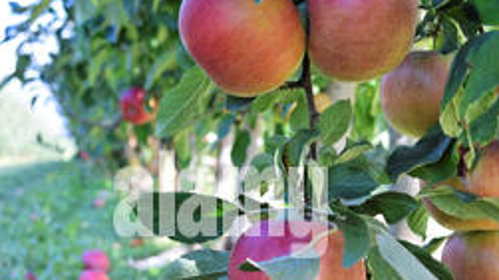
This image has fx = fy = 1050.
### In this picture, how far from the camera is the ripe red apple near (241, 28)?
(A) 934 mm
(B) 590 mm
B

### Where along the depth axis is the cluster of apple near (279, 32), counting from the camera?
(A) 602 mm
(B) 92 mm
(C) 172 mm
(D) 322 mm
A

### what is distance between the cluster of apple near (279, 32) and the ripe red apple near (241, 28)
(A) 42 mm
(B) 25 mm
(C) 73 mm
B

